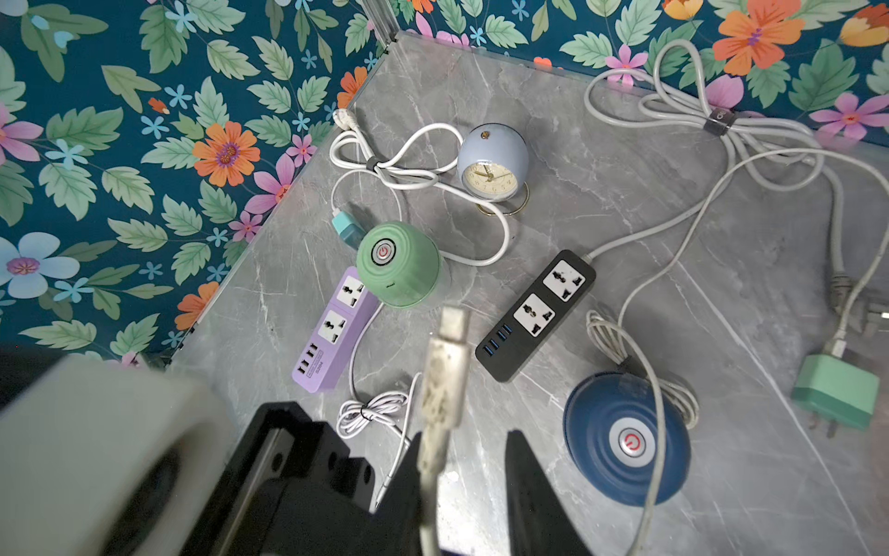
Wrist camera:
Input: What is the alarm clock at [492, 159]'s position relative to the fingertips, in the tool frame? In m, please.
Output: 0.035m to the right, 0.036m up, 0.306m forward.
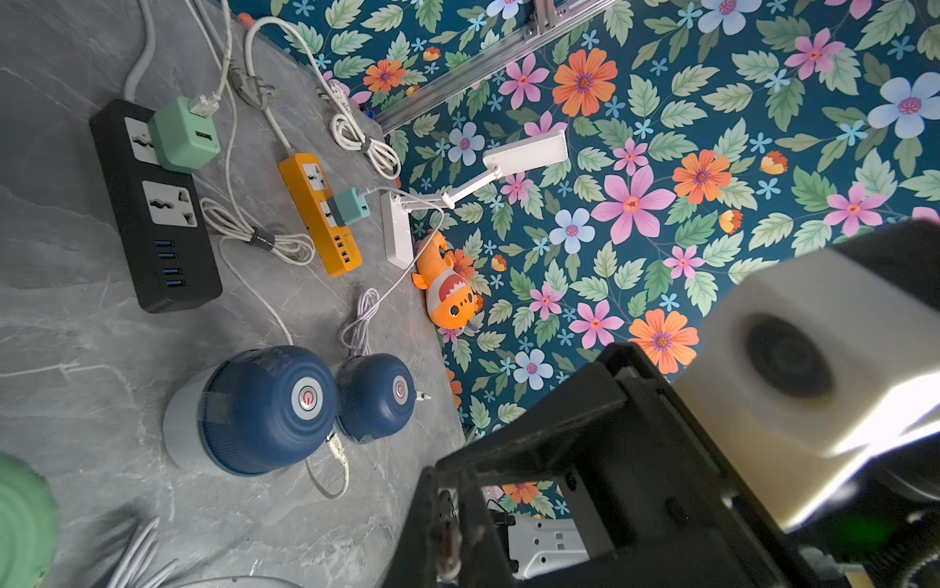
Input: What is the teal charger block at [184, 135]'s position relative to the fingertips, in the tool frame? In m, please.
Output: 0.212m to the left, 0.077m up, 0.222m forward.
